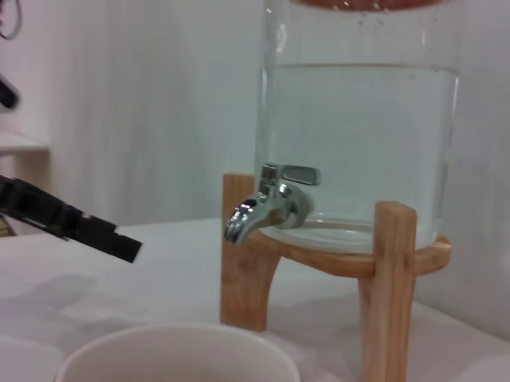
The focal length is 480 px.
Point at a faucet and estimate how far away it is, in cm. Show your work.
Pixel: (279, 204)
Endpoints: (255, 194), (302, 223)
Size in pixels = sqrt((302 - 255)^2 + (223 - 194)^2) = 55 px
True size: about 4.1 cm
Depth = focal length * true size / size in pixels = 480 * 4.1 / 55 = 35.8 cm
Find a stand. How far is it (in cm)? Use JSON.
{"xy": [385, 274], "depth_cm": 32.4}
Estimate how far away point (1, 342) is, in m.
0.416
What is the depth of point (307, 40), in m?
0.342
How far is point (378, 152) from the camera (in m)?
0.341
